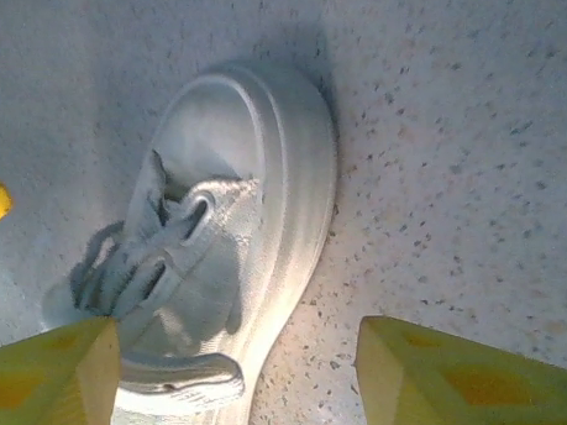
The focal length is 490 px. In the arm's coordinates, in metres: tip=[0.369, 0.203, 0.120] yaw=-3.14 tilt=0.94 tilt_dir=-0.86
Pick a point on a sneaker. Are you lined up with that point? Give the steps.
Sneaker: pixel (247, 176)
Where the gripper would land if lowered vertically: (445, 301)
Offset right in the image ≈ -0.056 m
Offset up in the image ≈ 0.048 m
Image right, in the arm's axes = (cos(yaw), sin(yaw)) = (cos(-3.14), sin(-3.14)) = (-1.000, -0.002)
Image up, in the arm's axes = (-sin(yaw), cos(yaw)) = (0.002, -1.000)
Move = offset right · image right + offset up · image up = -0.056 · (-1.000, -0.002) + 0.048 · (0.002, -1.000) = (0.056, -0.048) m
New position = tip + move = (0.369, 0.203) + (0.056, -0.048) = (0.425, 0.155) m
Length of the move = √(0.056² + (-0.048)²) = 0.074 m
Lined up (within 0.02 m)? 0.074 ≥ 0.02, so no
